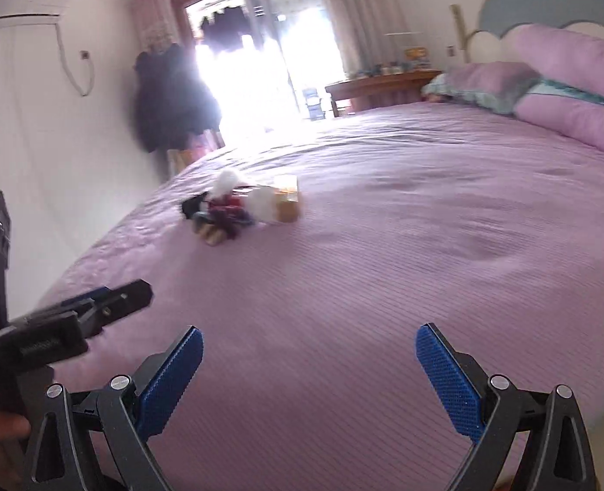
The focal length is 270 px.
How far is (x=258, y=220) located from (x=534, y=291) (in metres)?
0.324

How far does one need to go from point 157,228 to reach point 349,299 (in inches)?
18.41

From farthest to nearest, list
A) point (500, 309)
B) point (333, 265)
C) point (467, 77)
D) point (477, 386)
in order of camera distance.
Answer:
point (467, 77), point (333, 265), point (500, 309), point (477, 386)

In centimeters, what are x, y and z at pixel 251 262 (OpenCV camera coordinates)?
(-5.6, 1.9, 29.2)

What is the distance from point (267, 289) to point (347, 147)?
0.528m

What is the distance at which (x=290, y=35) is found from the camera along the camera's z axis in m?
2.116

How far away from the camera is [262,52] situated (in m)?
2.194

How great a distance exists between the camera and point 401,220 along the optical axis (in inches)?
11.38

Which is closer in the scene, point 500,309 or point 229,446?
point 229,446

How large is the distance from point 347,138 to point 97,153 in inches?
69.46

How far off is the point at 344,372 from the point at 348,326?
0.038 metres

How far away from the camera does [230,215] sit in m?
0.354

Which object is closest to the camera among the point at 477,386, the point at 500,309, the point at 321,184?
the point at 477,386

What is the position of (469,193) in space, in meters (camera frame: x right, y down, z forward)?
(0.222, -0.070, 0.302)

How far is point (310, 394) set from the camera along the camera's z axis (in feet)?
0.485

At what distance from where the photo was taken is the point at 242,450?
122 mm

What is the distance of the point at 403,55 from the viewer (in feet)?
6.374

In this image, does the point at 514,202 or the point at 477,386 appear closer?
the point at 477,386

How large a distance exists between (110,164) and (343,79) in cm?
210.7

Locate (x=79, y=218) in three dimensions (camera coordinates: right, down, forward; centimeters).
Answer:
(-139.3, -17.9, 123.5)

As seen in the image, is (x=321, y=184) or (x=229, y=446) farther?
(x=321, y=184)

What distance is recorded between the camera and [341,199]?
372mm

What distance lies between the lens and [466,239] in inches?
9.04
